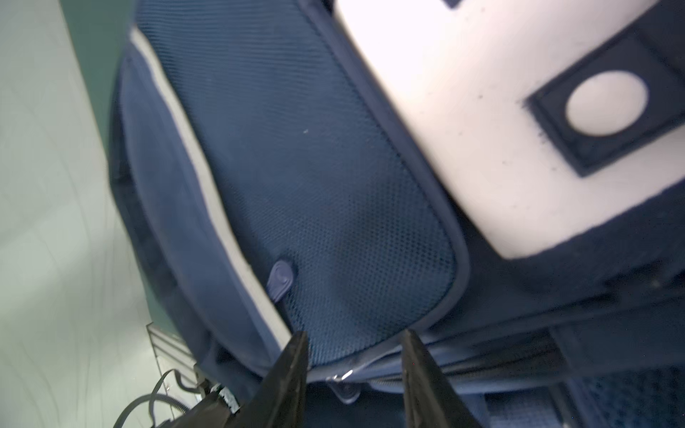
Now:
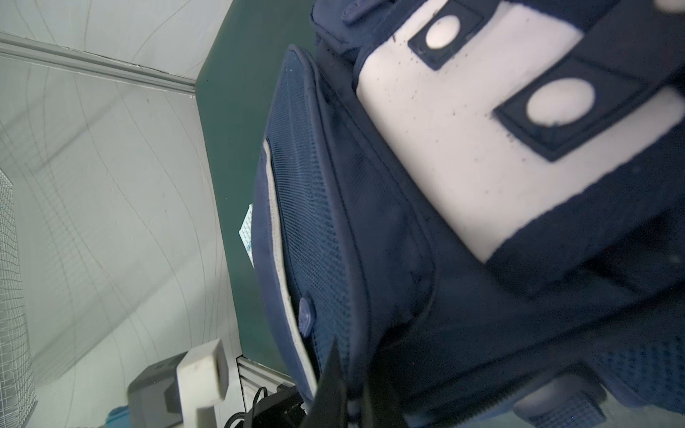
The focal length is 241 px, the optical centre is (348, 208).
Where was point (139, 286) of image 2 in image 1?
out of view
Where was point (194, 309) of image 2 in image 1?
[76, 279]
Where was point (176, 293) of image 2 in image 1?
[40, 260]
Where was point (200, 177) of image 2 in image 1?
[70, 90]
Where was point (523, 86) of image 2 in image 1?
moved
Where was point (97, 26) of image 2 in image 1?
out of view
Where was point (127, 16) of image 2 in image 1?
out of view
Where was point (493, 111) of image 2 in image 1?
moved
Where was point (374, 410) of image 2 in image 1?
on the gripper
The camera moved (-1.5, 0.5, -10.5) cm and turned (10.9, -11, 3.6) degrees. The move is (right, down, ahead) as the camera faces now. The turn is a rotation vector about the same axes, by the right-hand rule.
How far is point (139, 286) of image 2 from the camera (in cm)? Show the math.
Match in image 1: out of view, so can't triangulate
Estimated depth ≈ 53.1 cm
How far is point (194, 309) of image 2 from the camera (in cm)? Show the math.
Match in image 1: (76, 279)
Lens distortion: small
Without the rotation = (76, 279) rotated by (-10.9, 11, -3.6) degrees = (154, 329)
Parallax in x = 154 - 194 = -40 px
Pixels from centre = 154 - 348 = -194 px
Depth = (focal length × move right - pixels from centre × move ahead) / parallax = (241 × (-1.5) - (-194) × (-10.5)) / (-40) = (-361.5 - 2037) / (-40) = -2398.5 / (-40) = 60.0 cm
